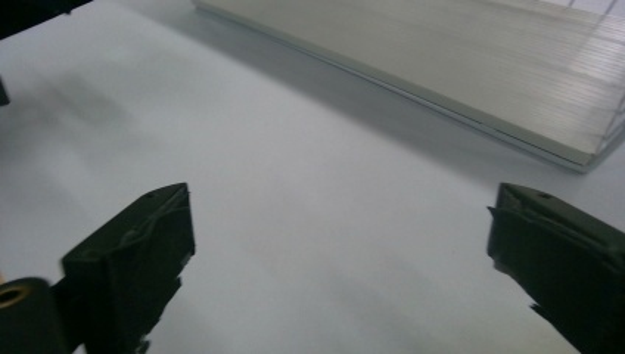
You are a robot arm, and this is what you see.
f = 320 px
In this image, the depth of the point at [70, 96] is roughly thirty centimetres.
Of the point at [64, 154] and the point at [261, 258], the shallower in depth is the point at [261, 258].
Looking through the camera, the point at [204, 46] is about thirty-two centimetres away.
The z-distance from the camera to the point at [528, 337] is fifteen centimetres.
The depth at the point at [478, 16] is twenty-seven centimetres.
